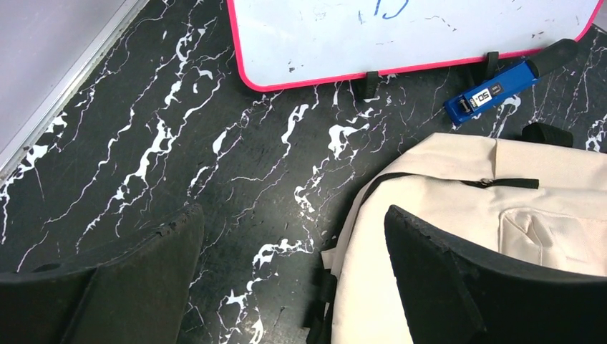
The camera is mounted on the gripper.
Estimate the true distance between the point at (70,97) and the point at (502,257). (Unit: cm) A rough figure will do. Tell me briefly.
Answer:
About 38 centimetres, straight-line.
Find the depth of the point at (157,295). (Unit: cm) A rough figure will do. Tell me briefly.
Answer:
Roughly 10 centimetres.
Verify: the point at (27,250) has smaller depth from the camera than the point at (131,51).
Answer:
Yes.
Depth reading at the point at (70,97)? (Unit: cm) A rough figure will do. Tell me briefly.
Answer:
Around 31 centimetres.
